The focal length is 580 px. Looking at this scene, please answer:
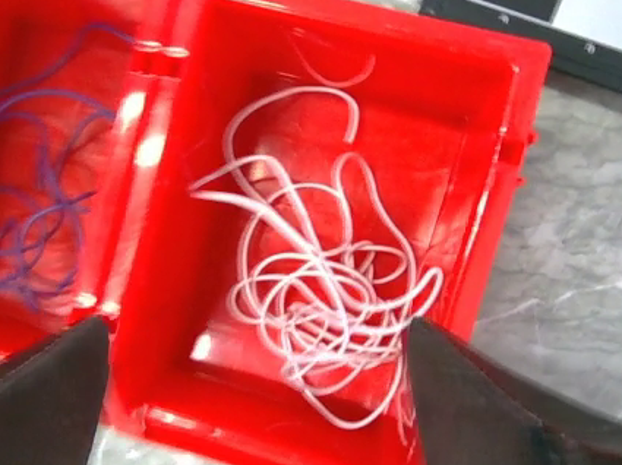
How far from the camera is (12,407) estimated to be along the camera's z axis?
0.088 meters

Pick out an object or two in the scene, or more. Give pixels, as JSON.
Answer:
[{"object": "purple cable", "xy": [19, 211]}, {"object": "white cable", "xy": [332, 284]}]

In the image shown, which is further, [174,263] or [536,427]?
[174,263]

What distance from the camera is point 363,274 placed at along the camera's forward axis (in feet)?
0.846

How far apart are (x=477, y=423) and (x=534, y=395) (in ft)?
0.035

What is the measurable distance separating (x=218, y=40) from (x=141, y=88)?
0.120ft

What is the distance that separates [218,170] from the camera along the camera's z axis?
0.245 metres

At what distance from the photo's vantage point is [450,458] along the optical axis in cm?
10.6

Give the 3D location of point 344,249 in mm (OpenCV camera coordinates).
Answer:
(14, 8, 253)

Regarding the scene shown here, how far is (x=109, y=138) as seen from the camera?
0.887ft

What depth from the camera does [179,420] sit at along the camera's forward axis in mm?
217

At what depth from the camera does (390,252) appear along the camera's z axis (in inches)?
10.14

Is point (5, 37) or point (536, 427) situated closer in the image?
point (536, 427)

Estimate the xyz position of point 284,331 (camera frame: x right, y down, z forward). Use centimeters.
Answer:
(-1.2, 4.5, 26.1)

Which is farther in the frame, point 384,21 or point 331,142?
point 331,142

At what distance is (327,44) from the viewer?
0.205 meters

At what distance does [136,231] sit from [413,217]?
123mm

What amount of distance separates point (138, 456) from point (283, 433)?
87 millimetres
